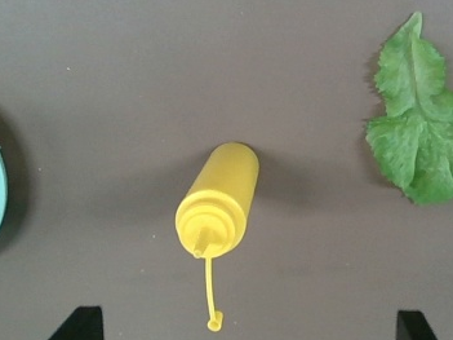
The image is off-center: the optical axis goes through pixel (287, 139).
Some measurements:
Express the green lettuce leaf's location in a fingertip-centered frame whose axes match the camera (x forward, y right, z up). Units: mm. (287, 146, 59)
